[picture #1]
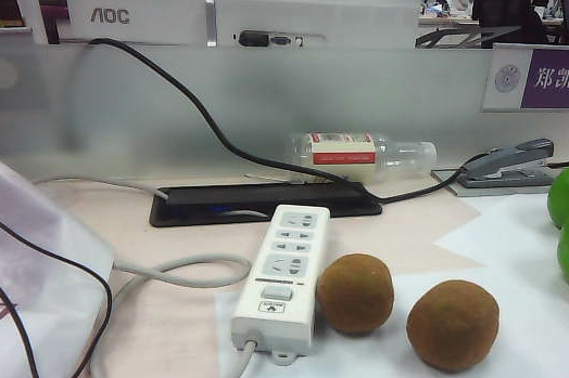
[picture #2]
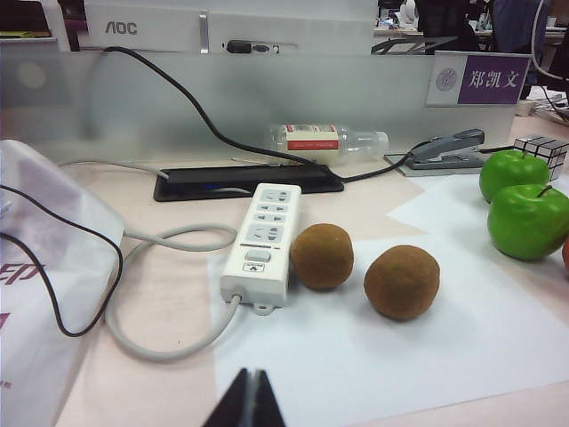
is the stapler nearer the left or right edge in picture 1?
Right
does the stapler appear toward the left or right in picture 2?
Right
